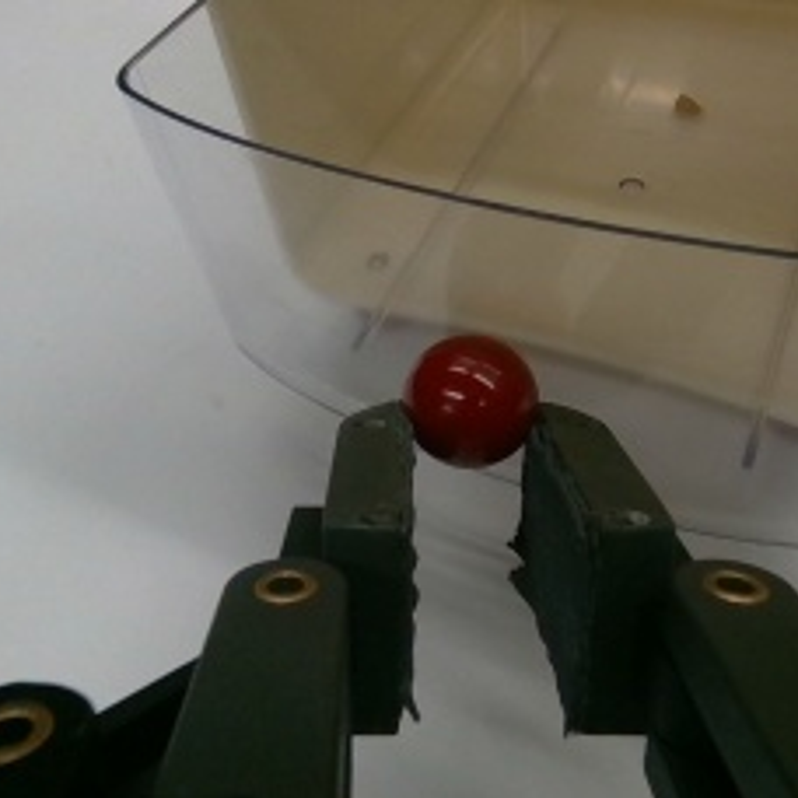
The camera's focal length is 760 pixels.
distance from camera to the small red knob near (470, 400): 10cm
